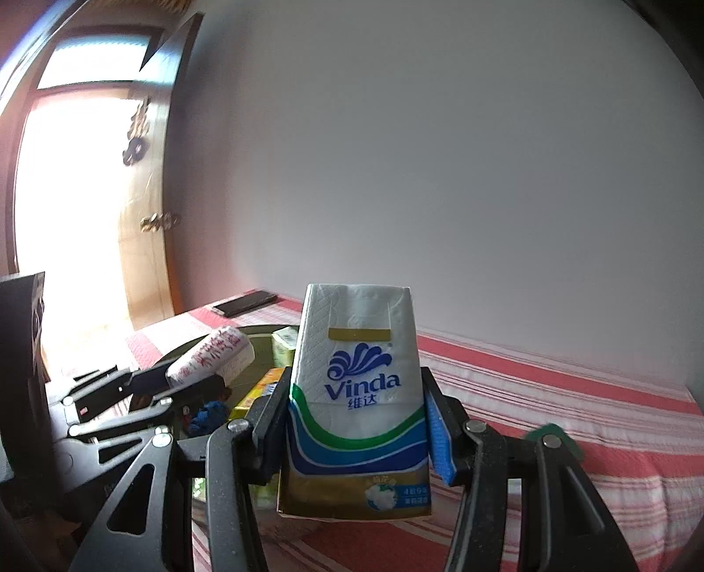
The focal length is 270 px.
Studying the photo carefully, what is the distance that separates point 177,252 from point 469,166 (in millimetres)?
896

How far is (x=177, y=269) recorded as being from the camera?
0.784 m

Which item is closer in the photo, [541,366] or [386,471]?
[386,471]

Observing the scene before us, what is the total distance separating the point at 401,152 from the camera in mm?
425

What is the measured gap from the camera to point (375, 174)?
461 mm

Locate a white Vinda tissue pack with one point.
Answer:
(357, 387)

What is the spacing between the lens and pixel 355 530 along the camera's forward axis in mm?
148

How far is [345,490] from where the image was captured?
0.244 feet

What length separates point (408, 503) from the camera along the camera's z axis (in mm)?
72

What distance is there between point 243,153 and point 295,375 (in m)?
0.714

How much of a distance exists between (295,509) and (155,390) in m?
0.157

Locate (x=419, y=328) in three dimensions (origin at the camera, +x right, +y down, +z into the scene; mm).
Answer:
(120, 49, 502)

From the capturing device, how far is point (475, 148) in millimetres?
361

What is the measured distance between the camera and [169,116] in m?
0.566

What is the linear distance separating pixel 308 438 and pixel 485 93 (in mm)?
516

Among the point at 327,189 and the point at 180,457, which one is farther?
the point at 327,189

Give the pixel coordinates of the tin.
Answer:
(260,374)

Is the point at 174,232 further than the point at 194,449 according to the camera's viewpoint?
Yes

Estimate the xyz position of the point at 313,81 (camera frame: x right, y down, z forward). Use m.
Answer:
(-0.094, -0.489, 0.447)
